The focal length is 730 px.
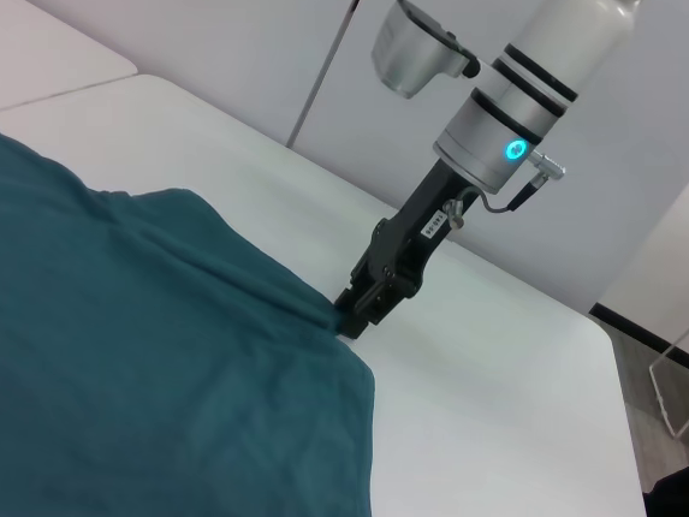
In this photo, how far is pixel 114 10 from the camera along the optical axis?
2.643ft

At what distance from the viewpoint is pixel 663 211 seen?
74.3 centimetres

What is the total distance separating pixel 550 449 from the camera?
54.3cm

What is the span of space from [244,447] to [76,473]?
3.66 inches

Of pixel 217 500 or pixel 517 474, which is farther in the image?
pixel 517 474

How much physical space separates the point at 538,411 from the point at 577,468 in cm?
5.5

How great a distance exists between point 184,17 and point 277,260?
350 mm

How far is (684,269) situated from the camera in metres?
2.51

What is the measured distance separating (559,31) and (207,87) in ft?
1.62

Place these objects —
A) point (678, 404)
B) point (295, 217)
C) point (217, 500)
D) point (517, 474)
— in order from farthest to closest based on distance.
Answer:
point (678, 404), point (295, 217), point (517, 474), point (217, 500)

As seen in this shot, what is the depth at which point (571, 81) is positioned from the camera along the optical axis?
16.05 inches

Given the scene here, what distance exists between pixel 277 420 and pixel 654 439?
200.5 centimetres

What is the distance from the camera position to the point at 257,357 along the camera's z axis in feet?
1.53

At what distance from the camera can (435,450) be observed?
1.567 ft

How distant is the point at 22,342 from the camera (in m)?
0.39

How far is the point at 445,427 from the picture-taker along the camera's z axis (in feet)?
1.65

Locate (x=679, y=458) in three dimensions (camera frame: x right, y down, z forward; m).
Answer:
(0.954, 0.571, 2.123)

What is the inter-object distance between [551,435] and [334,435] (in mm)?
203

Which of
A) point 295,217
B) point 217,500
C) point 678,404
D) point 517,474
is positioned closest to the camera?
point 217,500

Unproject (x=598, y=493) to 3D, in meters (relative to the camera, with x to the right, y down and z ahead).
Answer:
(0.179, 0.166, 0.525)

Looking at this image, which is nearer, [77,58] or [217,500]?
[217,500]

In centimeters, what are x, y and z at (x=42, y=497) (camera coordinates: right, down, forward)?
(-13.1, 10.4, 31.8)
